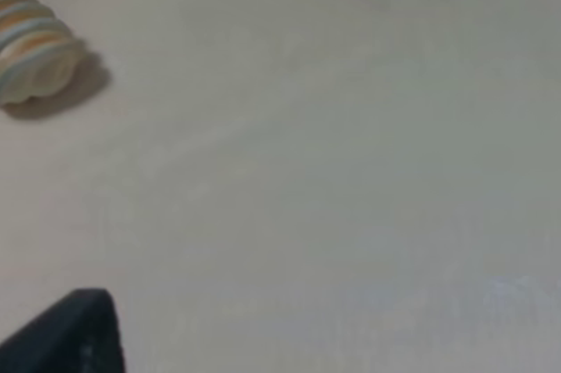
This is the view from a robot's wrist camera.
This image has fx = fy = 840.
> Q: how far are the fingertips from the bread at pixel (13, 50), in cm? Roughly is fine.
40 cm.
